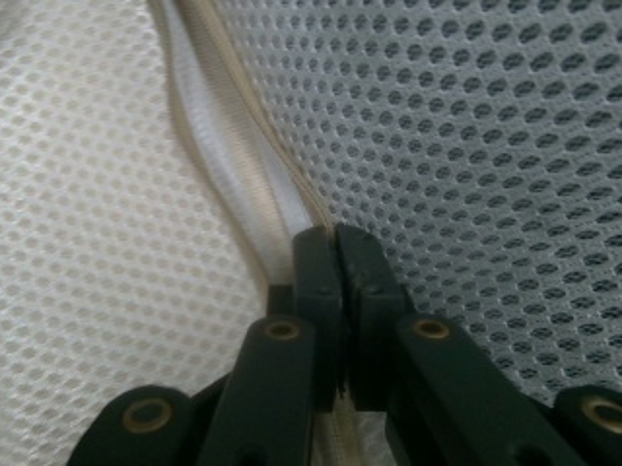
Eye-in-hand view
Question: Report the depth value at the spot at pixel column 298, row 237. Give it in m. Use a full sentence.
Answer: Along the camera's viewing axis, the spot at pixel column 298, row 237 is 0.097 metres out.

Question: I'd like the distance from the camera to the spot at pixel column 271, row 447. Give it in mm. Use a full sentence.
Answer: From where the picture was taken, the spot at pixel column 271, row 447 is about 48 millimetres away.

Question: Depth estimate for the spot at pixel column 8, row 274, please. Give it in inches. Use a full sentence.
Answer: The z-distance from the camera to the spot at pixel column 8, row 274 is 3.6 inches.

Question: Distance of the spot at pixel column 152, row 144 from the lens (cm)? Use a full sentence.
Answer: In camera coordinates, the spot at pixel column 152, row 144 has a depth of 9.7 centimetres.

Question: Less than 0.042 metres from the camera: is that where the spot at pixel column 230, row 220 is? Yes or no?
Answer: no

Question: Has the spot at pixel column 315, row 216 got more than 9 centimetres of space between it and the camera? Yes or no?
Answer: yes

